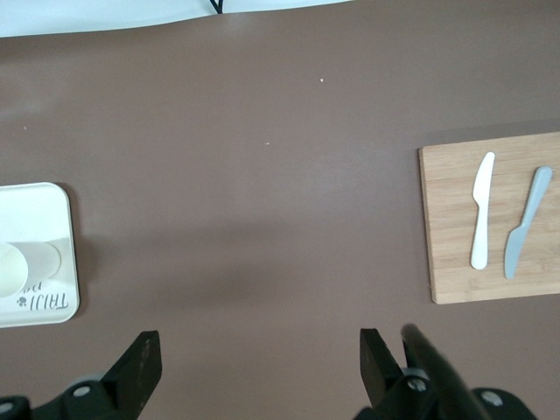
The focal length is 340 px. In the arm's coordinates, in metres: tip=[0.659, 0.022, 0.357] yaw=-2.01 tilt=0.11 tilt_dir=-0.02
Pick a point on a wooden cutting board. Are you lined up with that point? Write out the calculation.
Wooden cutting board: at (448, 165)
Where the gripper would land: (283, 246)
Gap right in the picture ≈ 0.248 m
Gap up in the picture ≈ 0.120 m
Picture right, in the arm's axes = (cos(yaw), sin(yaw)) = (cos(-2.01), sin(-2.01)) = (-0.425, -0.905)
Picture up, in the arm's axes = (-sin(yaw), cos(yaw)) = (0.905, -0.425)
Move = gap right · picture right + gap up · picture up = 0.248 · (-0.425, -0.905) + 0.120 · (0.905, -0.425) = (0.003, -0.275) m
Goal = tip + move = (0.659, 0.022) + (0.003, -0.275) = (0.662, -0.253) m
Length of the move = √(0.003² + (-0.275)²) = 0.275 m
Lined up (within 0.02 m)? 0.275 ≥ 0.02, so no
